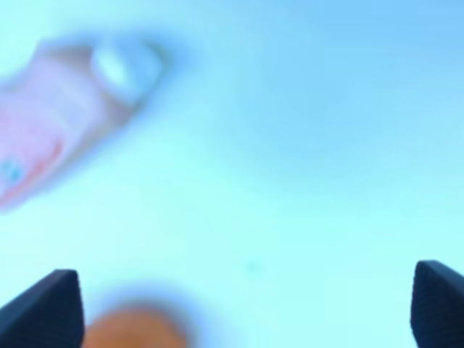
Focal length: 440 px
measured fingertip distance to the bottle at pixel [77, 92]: 14.9 cm
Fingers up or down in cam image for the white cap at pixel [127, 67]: up
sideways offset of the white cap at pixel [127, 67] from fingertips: left 5.5 cm
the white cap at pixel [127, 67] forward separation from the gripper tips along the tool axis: 12.2 cm
